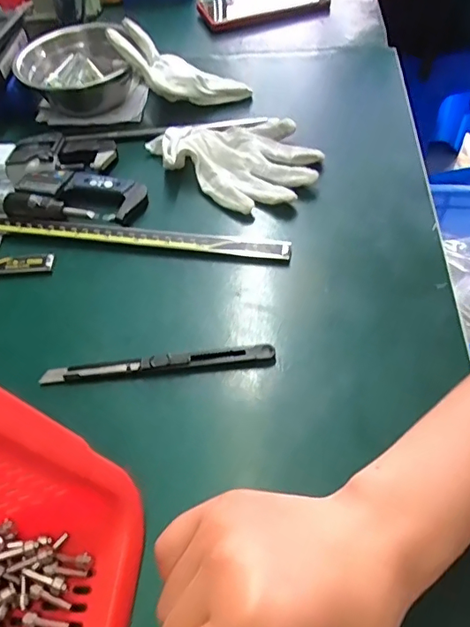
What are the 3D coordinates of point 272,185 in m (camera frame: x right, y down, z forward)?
(0.031, -0.105, 0.413)

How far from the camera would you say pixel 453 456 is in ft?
0.73

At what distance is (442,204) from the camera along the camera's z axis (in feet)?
2.50

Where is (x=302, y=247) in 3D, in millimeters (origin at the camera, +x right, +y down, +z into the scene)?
(52, -51, 386)

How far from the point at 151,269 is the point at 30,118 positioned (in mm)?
248

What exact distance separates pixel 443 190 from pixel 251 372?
554mm

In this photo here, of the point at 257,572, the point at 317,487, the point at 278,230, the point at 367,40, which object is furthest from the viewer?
the point at 367,40

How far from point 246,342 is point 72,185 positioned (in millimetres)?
214

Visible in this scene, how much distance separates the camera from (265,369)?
0.32m

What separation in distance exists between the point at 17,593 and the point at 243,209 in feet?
0.97

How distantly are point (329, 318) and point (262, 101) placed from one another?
43.4cm

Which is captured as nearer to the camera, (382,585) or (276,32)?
(382,585)

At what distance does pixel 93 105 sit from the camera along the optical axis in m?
0.50

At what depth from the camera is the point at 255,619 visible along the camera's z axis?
0.16 m

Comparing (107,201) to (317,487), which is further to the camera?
(107,201)

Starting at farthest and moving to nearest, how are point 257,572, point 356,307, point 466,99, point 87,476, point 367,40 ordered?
point 466,99 → point 367,40 → point 356,307 → point 87,476 → point 257,572

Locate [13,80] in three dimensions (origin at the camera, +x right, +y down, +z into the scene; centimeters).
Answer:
(-21.3, -22.4, 48.2)

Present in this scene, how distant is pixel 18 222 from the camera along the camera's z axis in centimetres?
41.1

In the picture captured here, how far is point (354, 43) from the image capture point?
21.88 inches

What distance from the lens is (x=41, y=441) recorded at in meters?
0.22

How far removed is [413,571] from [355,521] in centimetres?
2.7

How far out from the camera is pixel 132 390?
0.32 metres

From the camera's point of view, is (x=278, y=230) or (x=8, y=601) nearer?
(x=8, y=601)
